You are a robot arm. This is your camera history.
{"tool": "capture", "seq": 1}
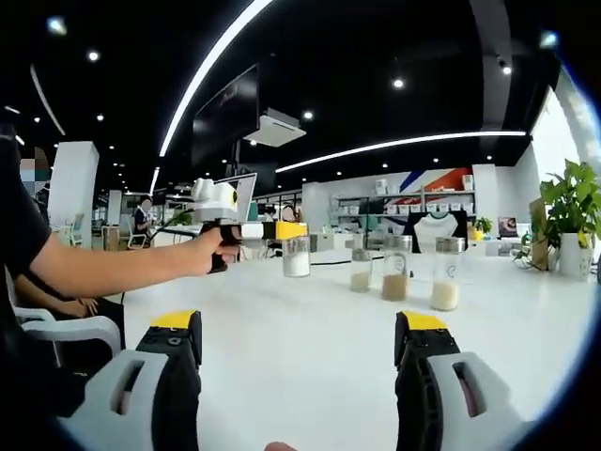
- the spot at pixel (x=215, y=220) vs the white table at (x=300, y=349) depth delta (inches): 4.1
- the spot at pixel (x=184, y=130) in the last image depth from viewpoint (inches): 133.9
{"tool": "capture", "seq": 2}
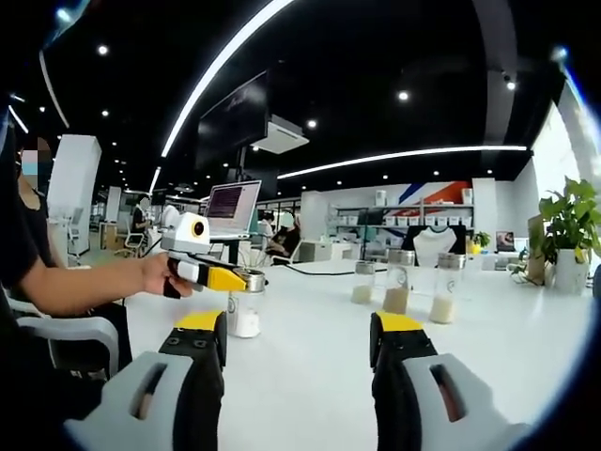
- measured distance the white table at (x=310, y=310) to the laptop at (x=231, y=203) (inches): 26.3
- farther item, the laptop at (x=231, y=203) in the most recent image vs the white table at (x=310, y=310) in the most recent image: laptop
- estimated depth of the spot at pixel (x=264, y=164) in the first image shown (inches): 82.4
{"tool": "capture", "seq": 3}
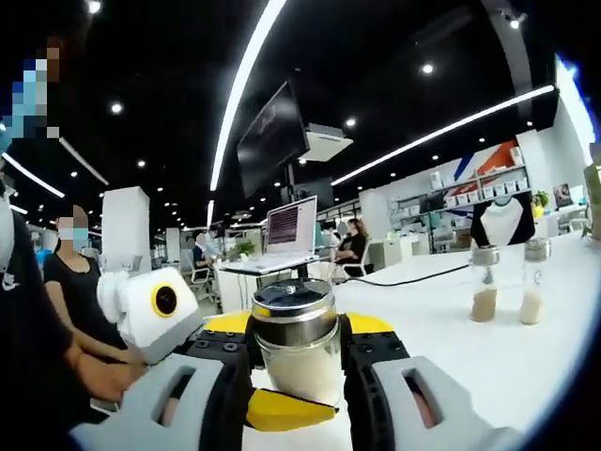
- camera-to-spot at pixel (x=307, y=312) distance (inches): 3.3
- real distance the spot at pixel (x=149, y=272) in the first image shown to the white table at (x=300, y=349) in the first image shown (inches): 9.2
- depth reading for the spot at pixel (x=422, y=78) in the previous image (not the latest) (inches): 66.6
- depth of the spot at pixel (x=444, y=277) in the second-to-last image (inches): 9.9
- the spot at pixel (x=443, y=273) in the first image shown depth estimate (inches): 9.6
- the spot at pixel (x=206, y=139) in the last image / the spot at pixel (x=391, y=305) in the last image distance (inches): 147.0
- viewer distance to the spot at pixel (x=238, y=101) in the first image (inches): 27.5
